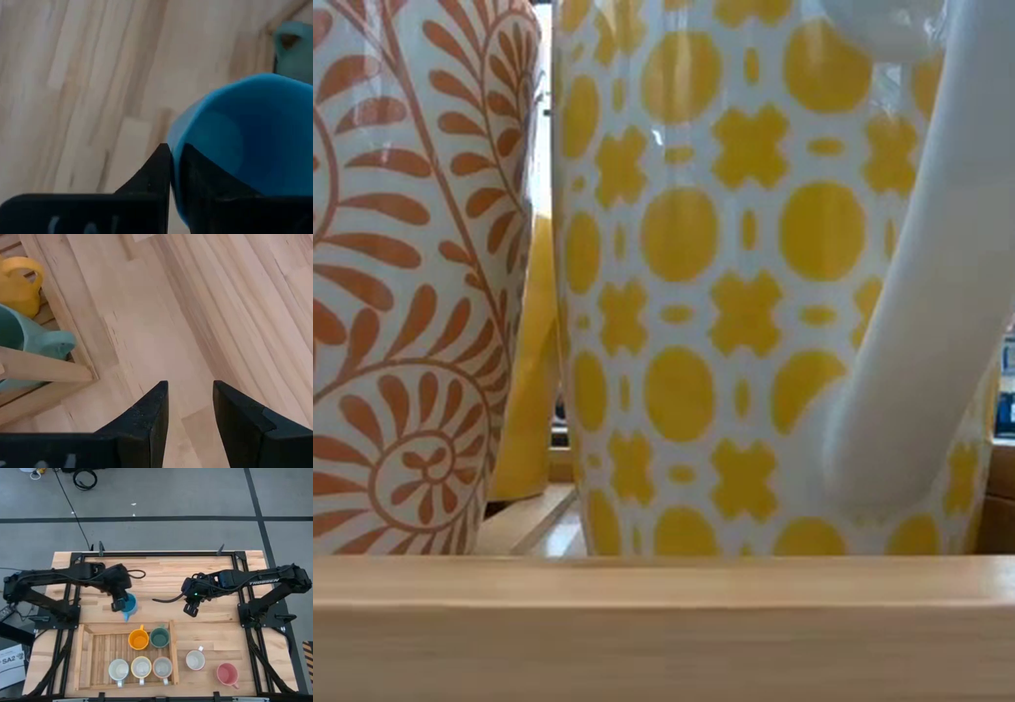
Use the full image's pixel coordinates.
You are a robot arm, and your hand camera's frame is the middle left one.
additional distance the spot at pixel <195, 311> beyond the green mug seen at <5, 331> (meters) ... 0.054
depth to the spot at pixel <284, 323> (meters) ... 0.294
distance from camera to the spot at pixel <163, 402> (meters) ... 0.082
